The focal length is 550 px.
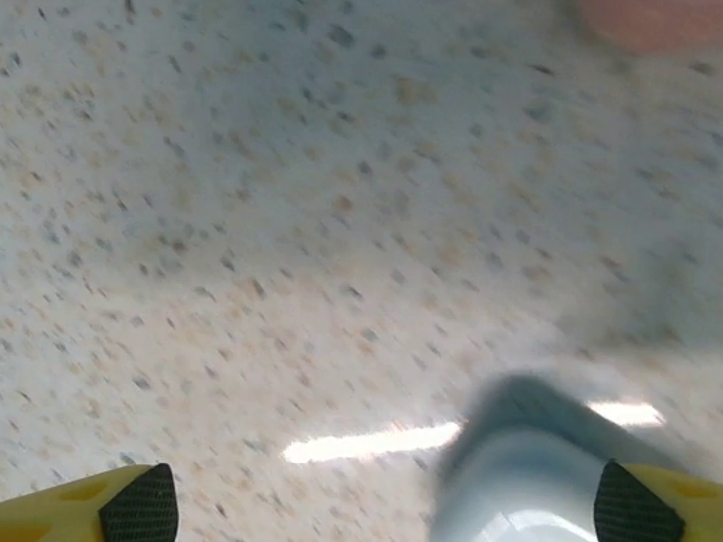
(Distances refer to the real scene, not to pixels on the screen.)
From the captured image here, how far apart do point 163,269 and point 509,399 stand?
8.6 cm

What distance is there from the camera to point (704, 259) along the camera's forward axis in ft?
0.34

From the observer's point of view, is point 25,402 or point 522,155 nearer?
point 522,155

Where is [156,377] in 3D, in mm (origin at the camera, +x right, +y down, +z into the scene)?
(-53, 28, 140)

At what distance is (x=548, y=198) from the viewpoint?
106mm

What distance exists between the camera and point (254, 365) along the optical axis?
0.433ft

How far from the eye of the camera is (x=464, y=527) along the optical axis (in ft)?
0.38

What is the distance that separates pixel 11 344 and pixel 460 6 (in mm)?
139

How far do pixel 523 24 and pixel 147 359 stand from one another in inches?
4.50

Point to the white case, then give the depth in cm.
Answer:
(529, 520), 10.9 cm

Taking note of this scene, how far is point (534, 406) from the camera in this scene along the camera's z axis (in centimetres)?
11.9

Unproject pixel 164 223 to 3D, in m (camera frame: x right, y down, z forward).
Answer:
(-0.045, -0.011, 0.126)

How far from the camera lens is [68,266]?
0.443 ft

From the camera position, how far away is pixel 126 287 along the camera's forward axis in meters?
0.13

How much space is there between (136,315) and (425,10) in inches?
3.77

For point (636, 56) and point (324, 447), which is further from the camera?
point (324, 447)

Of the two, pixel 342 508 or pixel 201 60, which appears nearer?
pixel 201 60

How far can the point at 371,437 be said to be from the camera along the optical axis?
0.429ft
